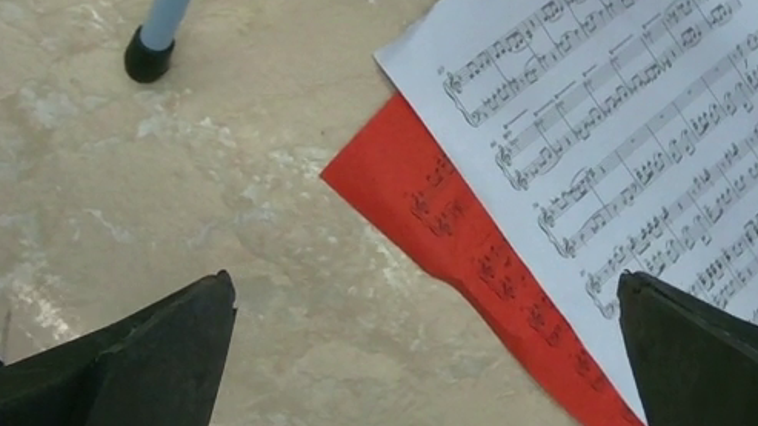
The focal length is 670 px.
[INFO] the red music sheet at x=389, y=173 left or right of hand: left
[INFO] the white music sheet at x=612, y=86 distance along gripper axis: 20.0 cm
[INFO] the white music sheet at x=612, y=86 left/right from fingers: 10.2 cm to the right
